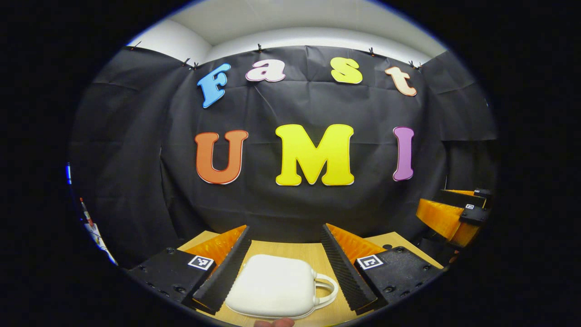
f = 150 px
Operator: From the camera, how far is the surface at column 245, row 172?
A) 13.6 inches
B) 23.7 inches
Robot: B
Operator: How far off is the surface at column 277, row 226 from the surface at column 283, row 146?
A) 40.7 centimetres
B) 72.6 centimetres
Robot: A
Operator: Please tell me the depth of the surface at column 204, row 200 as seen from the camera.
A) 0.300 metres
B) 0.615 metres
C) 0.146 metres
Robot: B
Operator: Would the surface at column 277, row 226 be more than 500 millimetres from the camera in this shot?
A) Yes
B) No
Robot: A
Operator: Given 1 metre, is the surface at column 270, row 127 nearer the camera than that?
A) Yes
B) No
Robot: A
